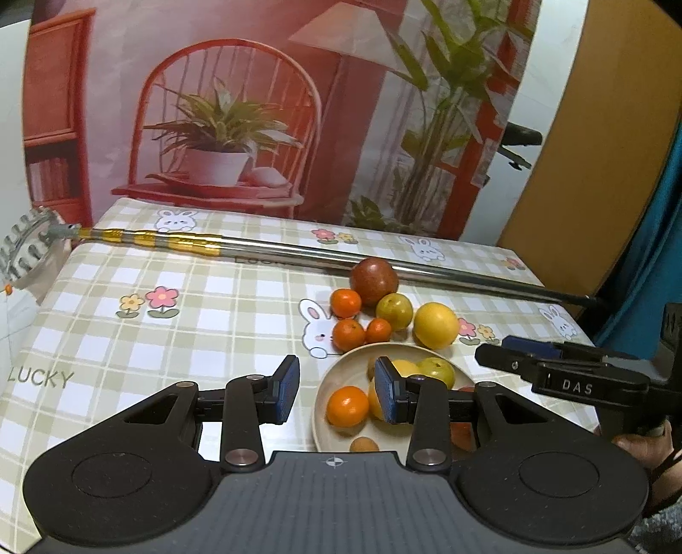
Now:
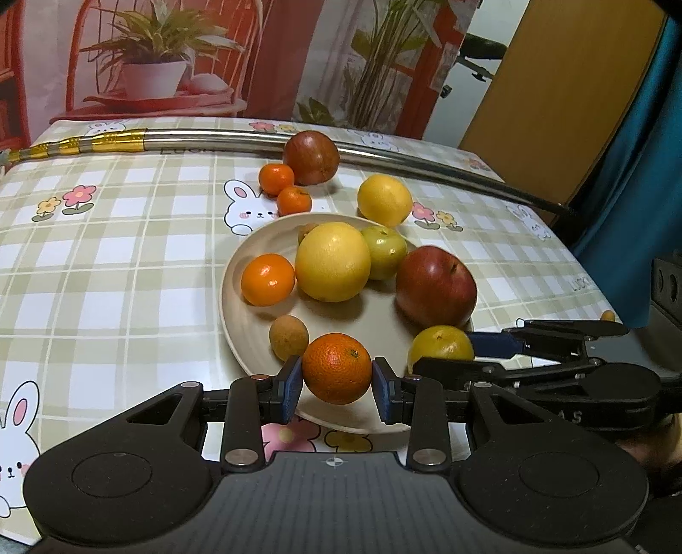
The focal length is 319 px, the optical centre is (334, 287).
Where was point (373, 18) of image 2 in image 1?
[421, 118]
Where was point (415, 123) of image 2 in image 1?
[456, 219]
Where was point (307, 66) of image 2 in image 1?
[360, 165]
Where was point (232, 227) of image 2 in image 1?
[310, 349]
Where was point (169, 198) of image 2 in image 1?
[250, 315]
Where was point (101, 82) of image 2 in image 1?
[164, 162]
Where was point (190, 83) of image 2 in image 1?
[251, 175]
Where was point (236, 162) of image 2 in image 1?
[306, 278]
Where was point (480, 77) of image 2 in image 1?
[516, 165]
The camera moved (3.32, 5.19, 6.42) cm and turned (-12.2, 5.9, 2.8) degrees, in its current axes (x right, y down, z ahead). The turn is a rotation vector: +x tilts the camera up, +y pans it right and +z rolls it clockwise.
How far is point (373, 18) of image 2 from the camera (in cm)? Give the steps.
In image 1: (421, 118)
Lens distortion: too large to triangulate
Depth: about 51.2 cm
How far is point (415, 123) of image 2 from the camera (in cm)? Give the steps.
In image 1: (456, 219)
Lens distortion: too large to triangulate
Depth: about 77.0 cm
